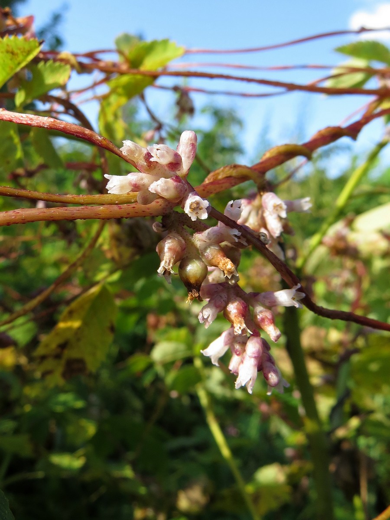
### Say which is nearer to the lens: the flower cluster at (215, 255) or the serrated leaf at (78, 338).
flower cluster

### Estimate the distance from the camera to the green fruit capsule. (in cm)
6.8

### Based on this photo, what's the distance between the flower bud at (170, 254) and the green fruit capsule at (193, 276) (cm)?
0.3

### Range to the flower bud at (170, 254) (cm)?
6.8

